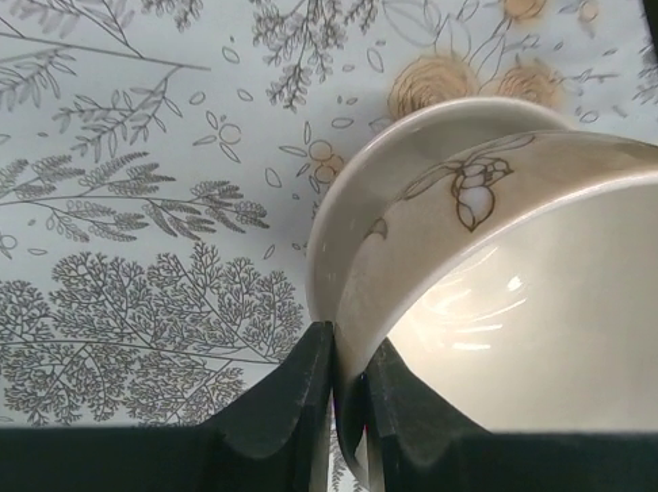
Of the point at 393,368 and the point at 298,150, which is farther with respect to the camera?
the point at 298,150

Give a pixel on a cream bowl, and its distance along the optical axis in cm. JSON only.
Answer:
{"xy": [566, 295], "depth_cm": 17.4}

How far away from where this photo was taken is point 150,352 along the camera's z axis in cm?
23.5

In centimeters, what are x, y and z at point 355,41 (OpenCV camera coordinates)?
(1.1, -8.0, 21.2)

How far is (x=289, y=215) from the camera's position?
22.7 cm

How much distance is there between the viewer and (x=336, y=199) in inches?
7.63

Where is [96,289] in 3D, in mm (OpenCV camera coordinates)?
(-96, 18, 224)

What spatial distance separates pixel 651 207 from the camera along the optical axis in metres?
0.14

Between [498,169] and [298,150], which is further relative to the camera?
[298,150]

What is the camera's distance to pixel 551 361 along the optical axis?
0.17 meters

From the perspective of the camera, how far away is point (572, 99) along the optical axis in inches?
9.12

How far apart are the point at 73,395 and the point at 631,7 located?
0.29 metres

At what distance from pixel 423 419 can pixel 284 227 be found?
0.512ft

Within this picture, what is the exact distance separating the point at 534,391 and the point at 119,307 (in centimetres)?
16.8

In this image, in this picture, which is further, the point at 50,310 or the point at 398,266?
the point at 50,310

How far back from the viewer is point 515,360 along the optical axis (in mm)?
181

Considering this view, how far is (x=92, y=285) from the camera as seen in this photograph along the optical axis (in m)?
0.22

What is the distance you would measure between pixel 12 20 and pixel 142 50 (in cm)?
4.4
